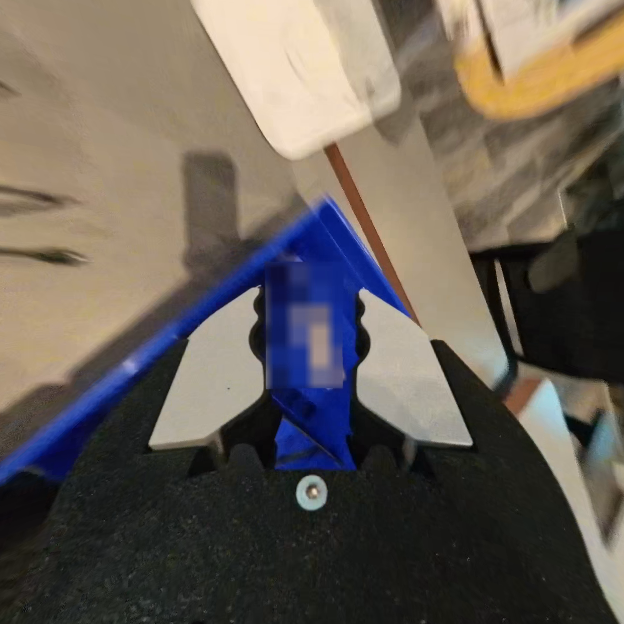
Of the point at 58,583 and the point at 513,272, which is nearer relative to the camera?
the point at 58,583

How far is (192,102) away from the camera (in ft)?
0.846

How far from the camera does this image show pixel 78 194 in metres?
0.226

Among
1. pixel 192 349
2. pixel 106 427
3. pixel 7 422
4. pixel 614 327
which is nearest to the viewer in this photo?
pixel 106 427

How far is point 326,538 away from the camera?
43 millimetres

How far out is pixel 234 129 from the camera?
0.276 metres

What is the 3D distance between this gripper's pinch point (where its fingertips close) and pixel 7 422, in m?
0.279

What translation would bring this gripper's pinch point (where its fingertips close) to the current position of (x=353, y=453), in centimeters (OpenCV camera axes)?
(4.2, 15.4, 12.5)

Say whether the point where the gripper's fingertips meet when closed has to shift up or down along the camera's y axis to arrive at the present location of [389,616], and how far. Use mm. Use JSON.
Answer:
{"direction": "down", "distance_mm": 52}

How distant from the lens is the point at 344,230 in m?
0.227

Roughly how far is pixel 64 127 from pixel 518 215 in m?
2.214

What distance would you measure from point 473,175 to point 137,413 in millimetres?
1906

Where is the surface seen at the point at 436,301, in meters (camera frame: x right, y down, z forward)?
(0.202, -0.018, 0.424)

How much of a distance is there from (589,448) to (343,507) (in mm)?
1001

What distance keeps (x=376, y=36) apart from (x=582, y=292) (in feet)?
2.741

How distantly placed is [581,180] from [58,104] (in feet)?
10.068

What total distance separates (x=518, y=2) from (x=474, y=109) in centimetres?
177.3

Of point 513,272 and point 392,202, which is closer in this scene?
point 392,202

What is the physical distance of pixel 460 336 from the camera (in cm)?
45.5

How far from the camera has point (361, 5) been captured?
0.325 m

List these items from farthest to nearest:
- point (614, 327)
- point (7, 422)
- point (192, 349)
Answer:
point (614, 327)
point (7, 422)
point (192, 349)

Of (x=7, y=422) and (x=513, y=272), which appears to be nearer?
(x=7, y=422)

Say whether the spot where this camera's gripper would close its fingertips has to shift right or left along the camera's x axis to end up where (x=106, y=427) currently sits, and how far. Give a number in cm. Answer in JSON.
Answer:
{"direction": "left", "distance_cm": 5.0}

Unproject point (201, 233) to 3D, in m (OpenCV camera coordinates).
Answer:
(-0.113, -0.081, 0.270)

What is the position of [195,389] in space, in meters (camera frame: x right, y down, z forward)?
(-0.032, 0.022, 0.073)

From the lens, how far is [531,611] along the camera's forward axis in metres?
0.036

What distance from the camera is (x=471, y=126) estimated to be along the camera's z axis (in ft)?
4.797
